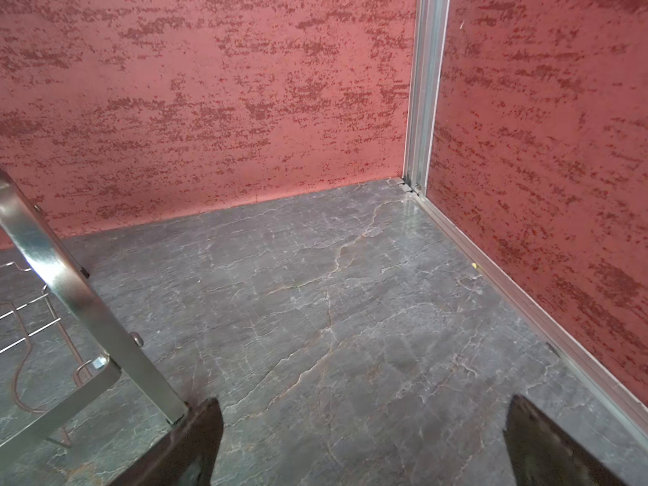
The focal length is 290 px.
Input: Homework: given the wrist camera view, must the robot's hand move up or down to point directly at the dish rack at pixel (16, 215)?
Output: up
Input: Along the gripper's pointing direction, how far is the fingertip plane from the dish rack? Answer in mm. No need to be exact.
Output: 61
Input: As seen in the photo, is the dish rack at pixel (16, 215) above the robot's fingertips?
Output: yes
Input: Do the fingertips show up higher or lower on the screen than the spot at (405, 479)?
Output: higher
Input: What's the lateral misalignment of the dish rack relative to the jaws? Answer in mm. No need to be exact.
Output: 158 to the left
